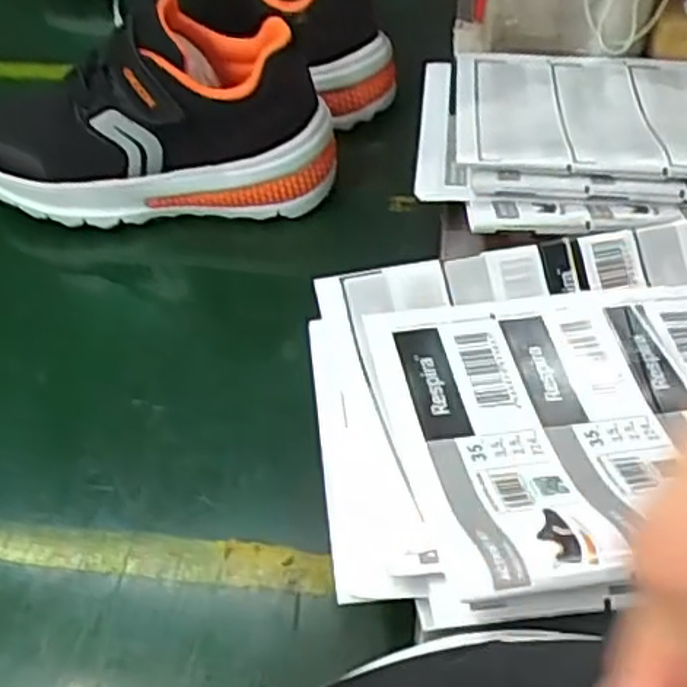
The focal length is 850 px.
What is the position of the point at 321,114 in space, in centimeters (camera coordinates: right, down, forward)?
(-1.2, -12.2, 45.9)

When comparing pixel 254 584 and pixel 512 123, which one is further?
pixel 512 123

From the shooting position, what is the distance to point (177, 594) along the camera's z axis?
31.7 centimetres

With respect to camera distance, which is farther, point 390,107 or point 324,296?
point 390,107

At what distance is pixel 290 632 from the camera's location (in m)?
0.307

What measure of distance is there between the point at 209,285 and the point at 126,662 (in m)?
0.250

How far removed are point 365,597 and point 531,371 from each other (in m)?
0.109

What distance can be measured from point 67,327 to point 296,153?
17.3 centimetres

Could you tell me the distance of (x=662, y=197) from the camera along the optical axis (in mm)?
397

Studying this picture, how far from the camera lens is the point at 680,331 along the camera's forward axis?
1.118 feet

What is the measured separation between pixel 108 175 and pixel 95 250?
0.152 feet

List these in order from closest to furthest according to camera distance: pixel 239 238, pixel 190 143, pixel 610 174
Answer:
pixel 610 174 < pixel 190 143 < pixel 239 238

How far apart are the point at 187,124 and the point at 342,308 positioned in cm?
14.4

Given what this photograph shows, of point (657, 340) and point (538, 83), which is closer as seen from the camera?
point (657, 340)

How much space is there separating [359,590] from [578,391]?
0.112 m

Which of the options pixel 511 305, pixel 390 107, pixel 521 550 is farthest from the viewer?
pixel 390 107

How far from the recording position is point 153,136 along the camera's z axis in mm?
437

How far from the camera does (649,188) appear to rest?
0.396 m

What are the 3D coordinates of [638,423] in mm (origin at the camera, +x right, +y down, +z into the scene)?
(105, 29, 304)

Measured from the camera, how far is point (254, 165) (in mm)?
446

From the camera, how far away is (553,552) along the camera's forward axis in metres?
0.244

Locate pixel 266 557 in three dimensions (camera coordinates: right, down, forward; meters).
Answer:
(-0.030, 0.082, 0.326)

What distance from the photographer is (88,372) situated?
52.2 centimetres
